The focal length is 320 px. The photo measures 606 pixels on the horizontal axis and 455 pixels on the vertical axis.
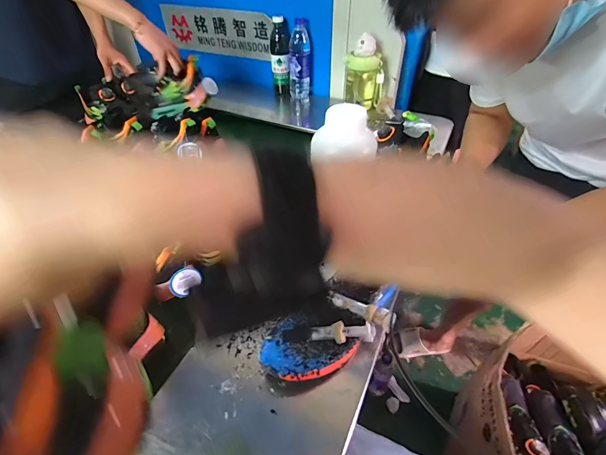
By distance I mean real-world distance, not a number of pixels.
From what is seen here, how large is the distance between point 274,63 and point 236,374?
3.100 feet

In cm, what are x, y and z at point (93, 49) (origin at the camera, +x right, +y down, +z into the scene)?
(-65.7, -55.8, 101.5)

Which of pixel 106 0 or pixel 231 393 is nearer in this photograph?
pixel 231 393

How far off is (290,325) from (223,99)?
109.1 centimetres

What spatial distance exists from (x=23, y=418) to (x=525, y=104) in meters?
0.713

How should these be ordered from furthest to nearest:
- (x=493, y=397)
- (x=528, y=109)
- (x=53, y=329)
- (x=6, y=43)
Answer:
(x=6, y=43) > (x=493, y=397) > (x=528, y=109) > (x=53, y=329)

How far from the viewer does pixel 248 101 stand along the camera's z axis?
126.3cm

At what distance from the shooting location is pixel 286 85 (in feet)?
3.512

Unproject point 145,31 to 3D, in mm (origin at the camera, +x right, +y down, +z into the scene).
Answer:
(-365, -456, 752)

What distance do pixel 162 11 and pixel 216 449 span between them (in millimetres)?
1333

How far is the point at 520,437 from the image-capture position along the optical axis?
2.191ft

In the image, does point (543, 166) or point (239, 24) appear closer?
point (543, 166)

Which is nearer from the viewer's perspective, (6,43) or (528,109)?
(528,109)

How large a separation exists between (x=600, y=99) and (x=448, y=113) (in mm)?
844

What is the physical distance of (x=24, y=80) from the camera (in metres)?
0.972

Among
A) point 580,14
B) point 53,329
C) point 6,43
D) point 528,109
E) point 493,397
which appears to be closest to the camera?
point 53,329

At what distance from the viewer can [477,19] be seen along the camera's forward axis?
1.222 ft

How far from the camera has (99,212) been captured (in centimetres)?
9.8

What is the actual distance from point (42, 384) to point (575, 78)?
24.76 inches

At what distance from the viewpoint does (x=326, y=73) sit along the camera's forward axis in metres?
1.040

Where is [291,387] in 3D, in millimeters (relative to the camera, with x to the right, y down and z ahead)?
(-15, 204, 414)

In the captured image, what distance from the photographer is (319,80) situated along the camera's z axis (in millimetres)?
1058

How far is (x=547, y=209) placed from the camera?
0.175 meters
